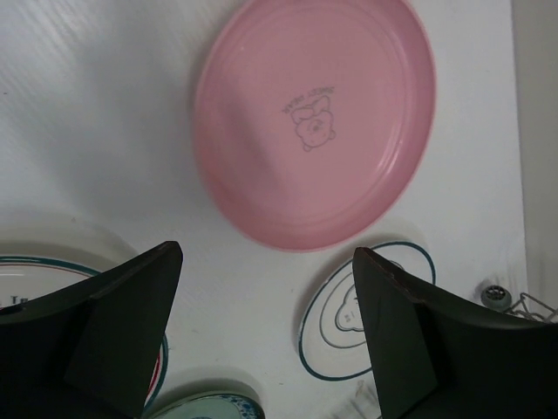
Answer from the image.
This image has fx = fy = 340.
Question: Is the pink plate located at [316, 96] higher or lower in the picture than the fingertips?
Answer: higher

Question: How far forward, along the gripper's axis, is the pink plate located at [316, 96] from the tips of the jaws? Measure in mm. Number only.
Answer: 149

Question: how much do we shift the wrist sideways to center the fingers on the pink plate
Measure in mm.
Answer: right 33

